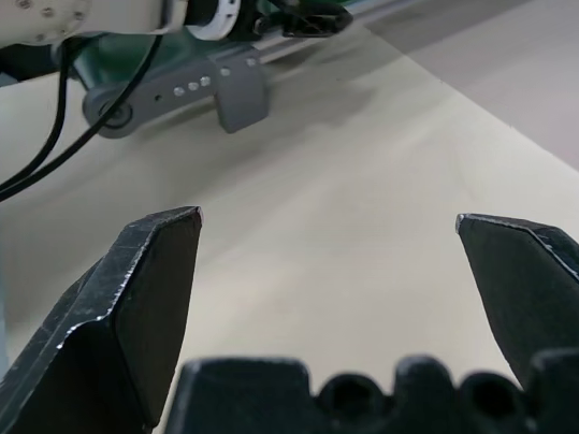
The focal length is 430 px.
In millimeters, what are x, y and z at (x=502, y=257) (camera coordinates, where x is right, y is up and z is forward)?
(43, -8, 85)

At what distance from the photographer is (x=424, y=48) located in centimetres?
41.0

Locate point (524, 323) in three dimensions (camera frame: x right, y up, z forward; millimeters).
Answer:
(43, -20, 78)

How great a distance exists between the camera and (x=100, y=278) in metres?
0.066

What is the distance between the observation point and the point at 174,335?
80mm

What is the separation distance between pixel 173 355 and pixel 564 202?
0.887ft

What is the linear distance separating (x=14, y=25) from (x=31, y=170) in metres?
0.086

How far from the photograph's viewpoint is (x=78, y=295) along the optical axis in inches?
2.50

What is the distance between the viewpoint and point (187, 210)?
0.098 metres

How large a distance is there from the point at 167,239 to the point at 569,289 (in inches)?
2.69

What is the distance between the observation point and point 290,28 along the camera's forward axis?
0.971 ft

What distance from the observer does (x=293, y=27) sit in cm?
29.5

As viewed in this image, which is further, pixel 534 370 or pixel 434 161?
pixel 434 161

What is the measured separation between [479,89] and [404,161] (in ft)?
0.400

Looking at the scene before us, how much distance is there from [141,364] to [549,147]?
323 mm

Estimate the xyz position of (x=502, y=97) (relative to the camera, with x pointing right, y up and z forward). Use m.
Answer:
(0.179, 0.101, 0.347)

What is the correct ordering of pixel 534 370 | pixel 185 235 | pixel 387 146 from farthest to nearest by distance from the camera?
pixel 387 146
pixel 185 235
pixel 534 370

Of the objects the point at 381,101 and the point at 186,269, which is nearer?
the point at 186,269

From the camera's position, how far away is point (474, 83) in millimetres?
364

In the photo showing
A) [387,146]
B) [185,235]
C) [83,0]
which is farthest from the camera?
[387,146]

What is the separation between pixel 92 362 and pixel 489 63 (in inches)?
16.55

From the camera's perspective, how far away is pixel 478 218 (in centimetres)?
9.5

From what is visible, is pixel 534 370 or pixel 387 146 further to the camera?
pixel 387 146
